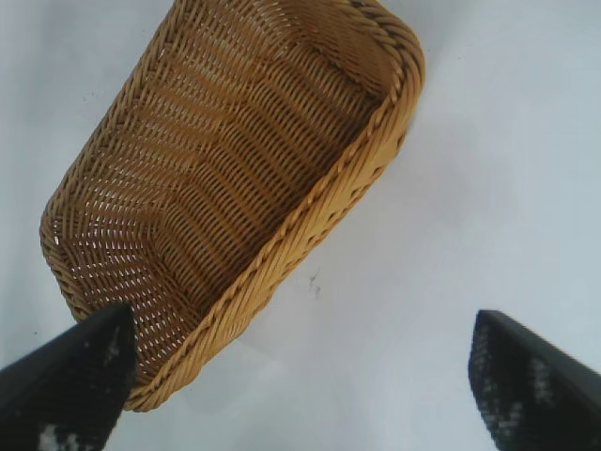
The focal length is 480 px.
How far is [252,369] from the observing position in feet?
1.169

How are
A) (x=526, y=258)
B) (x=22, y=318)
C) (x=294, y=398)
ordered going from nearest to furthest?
1. (x=526, y=258)
2. (x=294, y=398)
3. (x=22, y=318)

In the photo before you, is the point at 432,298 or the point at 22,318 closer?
the point at 432,298

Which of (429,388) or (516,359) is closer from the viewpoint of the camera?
(516,359)

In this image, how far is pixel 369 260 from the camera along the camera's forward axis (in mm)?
316

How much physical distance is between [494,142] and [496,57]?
51 millimetres

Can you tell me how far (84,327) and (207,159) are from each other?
0.986 feet

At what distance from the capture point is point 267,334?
352 millimetres

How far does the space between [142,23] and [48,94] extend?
0.157 m

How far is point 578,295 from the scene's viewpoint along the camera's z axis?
0.255 m

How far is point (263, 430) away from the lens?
346 millimetres

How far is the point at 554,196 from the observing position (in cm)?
26.5

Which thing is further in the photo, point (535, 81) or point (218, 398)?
point (218, 398)

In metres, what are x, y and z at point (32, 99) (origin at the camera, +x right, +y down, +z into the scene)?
(-0.308, -0.131, 0.553)

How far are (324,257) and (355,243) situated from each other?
25 mm

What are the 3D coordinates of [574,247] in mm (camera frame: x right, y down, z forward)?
(145, 18, 258)

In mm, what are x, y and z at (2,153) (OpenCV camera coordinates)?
(-355, -72, 575)

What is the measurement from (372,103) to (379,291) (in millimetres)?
125

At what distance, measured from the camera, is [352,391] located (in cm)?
31.4

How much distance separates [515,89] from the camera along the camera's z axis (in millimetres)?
280

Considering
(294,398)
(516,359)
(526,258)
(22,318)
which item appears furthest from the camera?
(22,318)

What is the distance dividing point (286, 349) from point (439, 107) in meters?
0.194

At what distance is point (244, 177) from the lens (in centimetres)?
37.2
